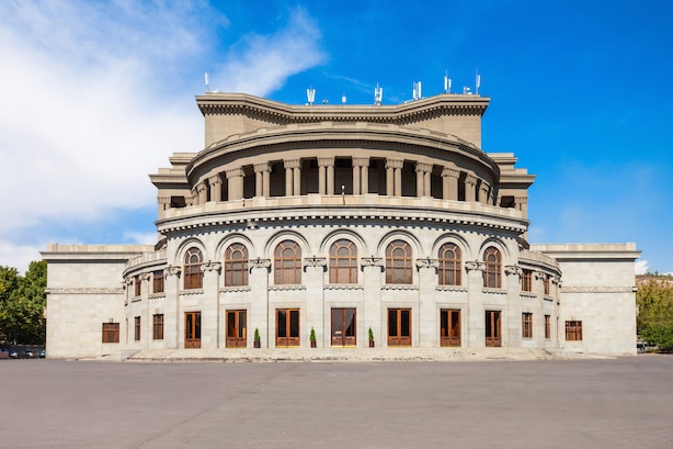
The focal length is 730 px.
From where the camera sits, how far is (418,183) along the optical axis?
191 feet

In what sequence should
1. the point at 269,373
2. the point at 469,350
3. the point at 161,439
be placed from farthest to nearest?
1. the point at 469,350
2. the point at 269,373
3. the point at 161,439

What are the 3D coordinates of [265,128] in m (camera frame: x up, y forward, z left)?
(7.62, 58.27, 5.65)

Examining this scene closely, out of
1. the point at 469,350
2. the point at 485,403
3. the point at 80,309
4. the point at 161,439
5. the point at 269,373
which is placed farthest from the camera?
the point at 80,309

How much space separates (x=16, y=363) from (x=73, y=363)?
591 centimetres

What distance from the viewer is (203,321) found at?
5047cm

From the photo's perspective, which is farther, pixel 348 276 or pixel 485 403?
pixel 348 276

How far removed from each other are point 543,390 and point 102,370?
20.8 metres

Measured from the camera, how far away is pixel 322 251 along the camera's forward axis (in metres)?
48.6

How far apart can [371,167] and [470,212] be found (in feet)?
41.3

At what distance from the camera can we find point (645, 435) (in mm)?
12814

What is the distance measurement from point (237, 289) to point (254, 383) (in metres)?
26.2

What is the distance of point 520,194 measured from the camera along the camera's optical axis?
252ft

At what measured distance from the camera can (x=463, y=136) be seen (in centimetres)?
6874

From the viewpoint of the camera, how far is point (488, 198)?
218 ft

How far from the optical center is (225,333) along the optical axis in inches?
1967

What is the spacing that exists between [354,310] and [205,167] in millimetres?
22839

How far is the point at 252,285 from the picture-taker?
161 feet

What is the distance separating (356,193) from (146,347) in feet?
65.2

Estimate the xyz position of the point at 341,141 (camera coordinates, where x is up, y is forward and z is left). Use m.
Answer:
(6.48, 56.76, -0.38)

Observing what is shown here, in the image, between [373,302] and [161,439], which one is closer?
[161,439]

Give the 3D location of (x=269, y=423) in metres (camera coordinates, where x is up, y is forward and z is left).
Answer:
(-3.86, 14.18, 1.31)

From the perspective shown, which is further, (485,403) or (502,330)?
(502,330)
